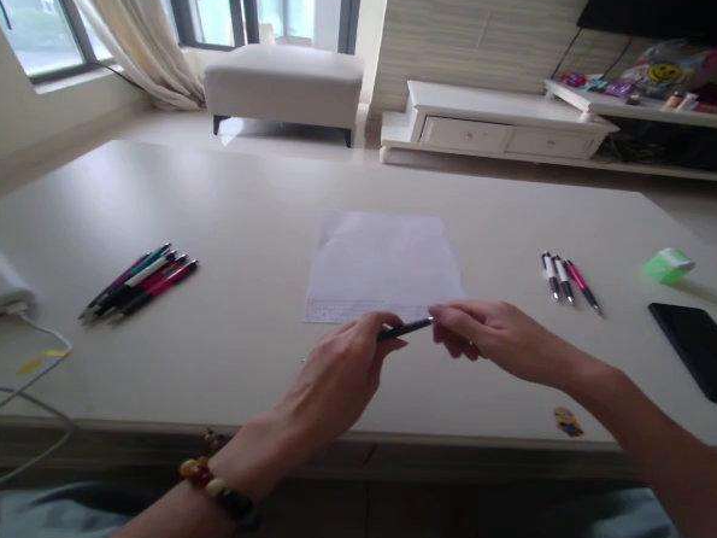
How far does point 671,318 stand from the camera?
19.45 inches

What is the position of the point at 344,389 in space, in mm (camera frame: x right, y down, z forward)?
(-9, 113, 287)

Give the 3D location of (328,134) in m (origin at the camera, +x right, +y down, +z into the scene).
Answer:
(-0.153, -0.940, 1.932)

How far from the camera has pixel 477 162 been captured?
187.3 cm

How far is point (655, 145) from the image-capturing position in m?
1.712

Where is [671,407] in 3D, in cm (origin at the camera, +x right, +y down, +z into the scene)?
(33.7, 19.6, 41.0)

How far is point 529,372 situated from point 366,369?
117 mm

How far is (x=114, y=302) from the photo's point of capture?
448 millimetres

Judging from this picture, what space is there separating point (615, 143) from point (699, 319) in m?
1.678

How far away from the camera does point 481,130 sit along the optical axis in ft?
4.995

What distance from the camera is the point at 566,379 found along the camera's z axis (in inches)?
10.25

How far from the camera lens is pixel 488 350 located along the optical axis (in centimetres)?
28.0

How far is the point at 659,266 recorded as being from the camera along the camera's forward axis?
0.556 m

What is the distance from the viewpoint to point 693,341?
466mm
